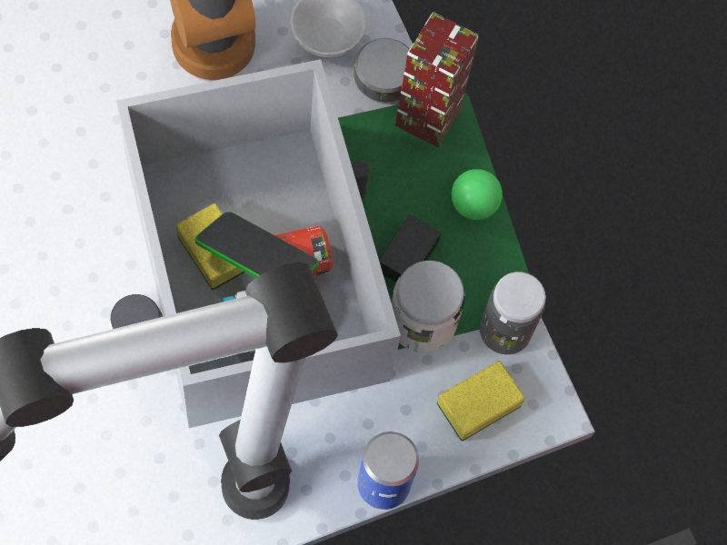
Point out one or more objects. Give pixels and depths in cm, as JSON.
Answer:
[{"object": "bowl", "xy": [328, 25], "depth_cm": 221.7}, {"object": "box", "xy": [435, 78], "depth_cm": 200.5}]

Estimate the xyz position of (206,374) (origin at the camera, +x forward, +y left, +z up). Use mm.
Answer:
(1841, 181, -118)

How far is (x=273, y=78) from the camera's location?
199.7cm

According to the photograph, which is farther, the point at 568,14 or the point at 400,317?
the point at 568,14

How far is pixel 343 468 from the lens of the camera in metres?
1.985

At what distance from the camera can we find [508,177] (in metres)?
3.025

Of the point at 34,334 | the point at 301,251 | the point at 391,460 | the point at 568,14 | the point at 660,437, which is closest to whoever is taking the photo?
the point at 34,334

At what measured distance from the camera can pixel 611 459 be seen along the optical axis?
282.8 cm

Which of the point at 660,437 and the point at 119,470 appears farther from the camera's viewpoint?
the point at 660,437

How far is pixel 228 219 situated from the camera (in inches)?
80.22

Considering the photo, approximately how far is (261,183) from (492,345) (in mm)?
378

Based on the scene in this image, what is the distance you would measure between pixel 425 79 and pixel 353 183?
17.9cm

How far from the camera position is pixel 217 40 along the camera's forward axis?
6.975 ft

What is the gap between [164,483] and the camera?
1963 millimetres

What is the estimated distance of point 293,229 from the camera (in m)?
2.099

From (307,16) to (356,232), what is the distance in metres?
0.405

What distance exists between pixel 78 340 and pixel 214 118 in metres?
0.667

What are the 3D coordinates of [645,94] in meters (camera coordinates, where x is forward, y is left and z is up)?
(3.111, -0.549, 0.346)
